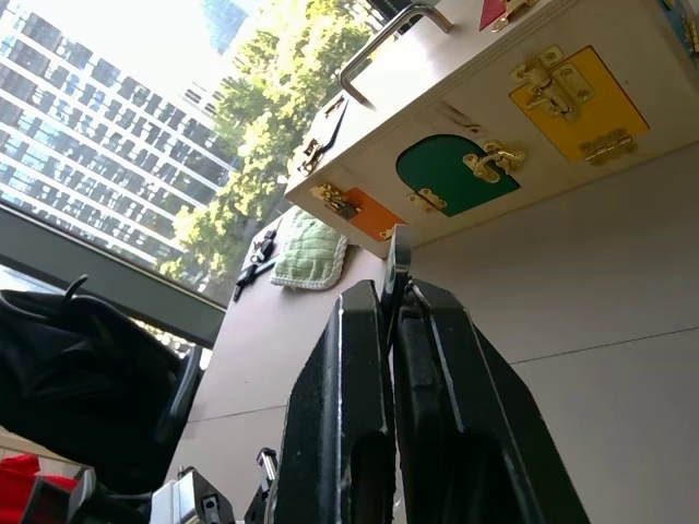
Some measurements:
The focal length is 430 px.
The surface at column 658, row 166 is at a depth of 10 inches.
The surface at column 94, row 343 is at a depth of 33 inches.
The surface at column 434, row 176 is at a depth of 13 inches.
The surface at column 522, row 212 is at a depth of 13 inches.
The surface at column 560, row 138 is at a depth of 10 inches.
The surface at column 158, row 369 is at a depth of 35 inches.
